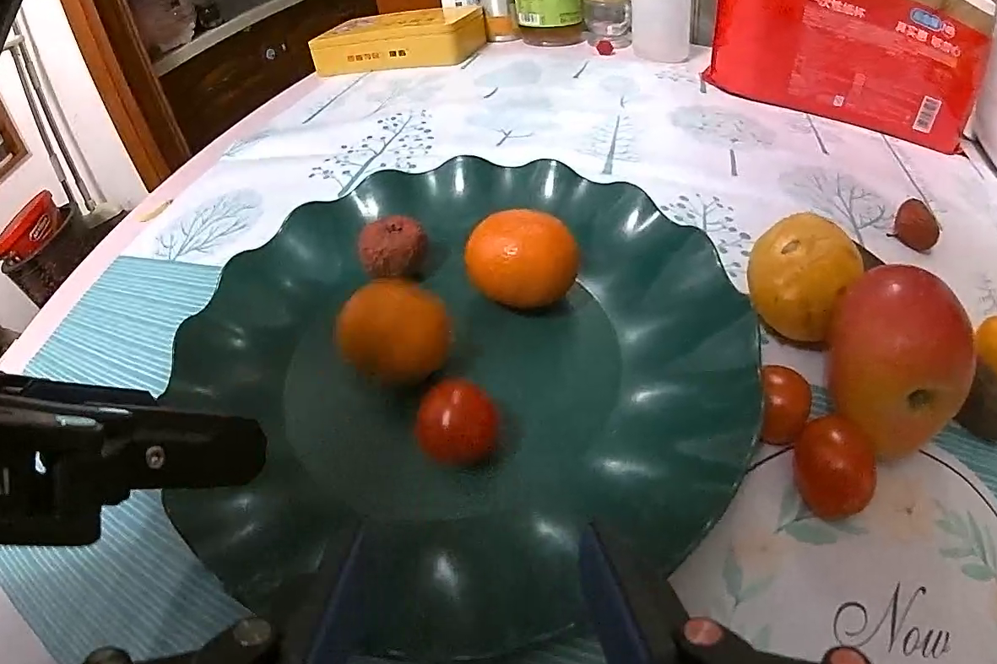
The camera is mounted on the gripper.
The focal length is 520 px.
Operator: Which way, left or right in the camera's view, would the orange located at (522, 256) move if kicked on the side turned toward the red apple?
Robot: left
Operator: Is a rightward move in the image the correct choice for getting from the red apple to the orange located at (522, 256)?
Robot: no
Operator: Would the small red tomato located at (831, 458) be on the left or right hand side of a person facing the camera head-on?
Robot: left
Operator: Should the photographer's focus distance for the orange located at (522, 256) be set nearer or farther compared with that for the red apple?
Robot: farther
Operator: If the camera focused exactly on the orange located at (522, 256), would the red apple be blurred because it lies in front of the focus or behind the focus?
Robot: in front of the focus
